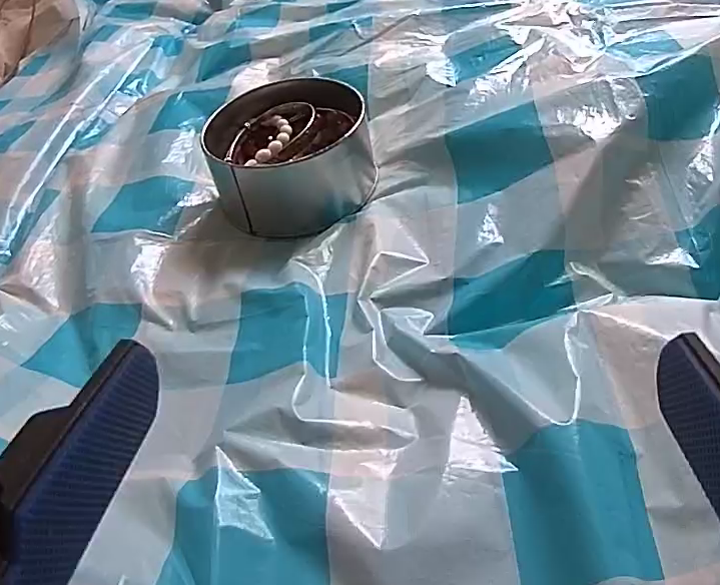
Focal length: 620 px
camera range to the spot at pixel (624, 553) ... 6 in
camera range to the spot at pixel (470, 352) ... 9 in
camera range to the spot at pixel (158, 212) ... 14 in
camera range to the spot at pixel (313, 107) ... 15 in
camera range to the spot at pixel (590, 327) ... 9 in
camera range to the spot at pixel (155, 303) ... 12 in
